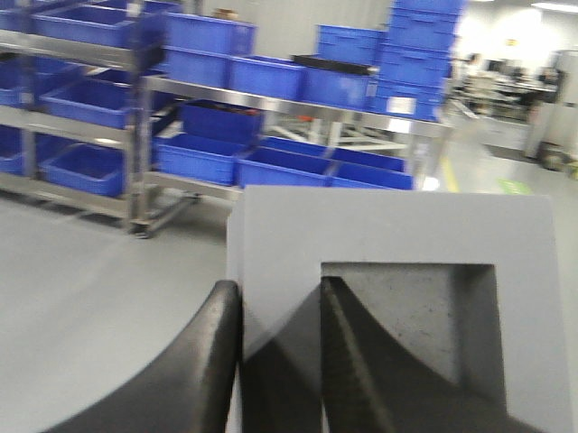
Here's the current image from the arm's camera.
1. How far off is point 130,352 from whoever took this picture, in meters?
~1.653 m
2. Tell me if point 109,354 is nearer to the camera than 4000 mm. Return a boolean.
true
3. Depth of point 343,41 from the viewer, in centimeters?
~213.7 cm
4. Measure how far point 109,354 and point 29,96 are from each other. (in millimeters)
~1560 mm
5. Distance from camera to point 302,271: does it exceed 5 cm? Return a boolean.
true
